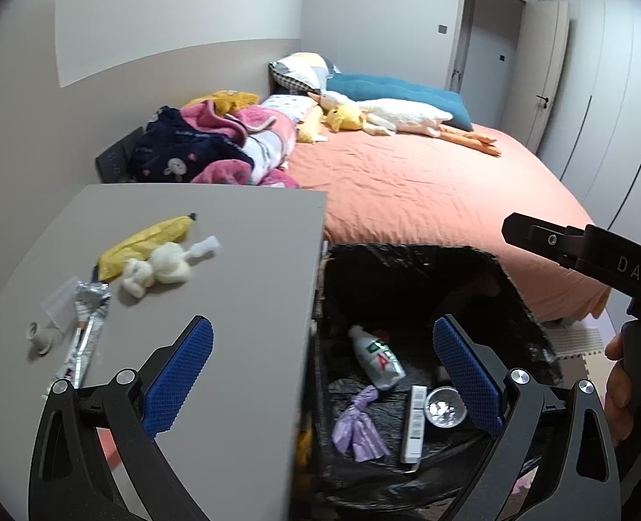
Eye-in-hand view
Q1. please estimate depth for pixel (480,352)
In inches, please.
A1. 3.1

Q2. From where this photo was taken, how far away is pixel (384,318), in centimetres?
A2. 53.2

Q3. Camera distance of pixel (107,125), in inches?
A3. 15.8

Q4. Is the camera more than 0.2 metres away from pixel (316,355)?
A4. Yep

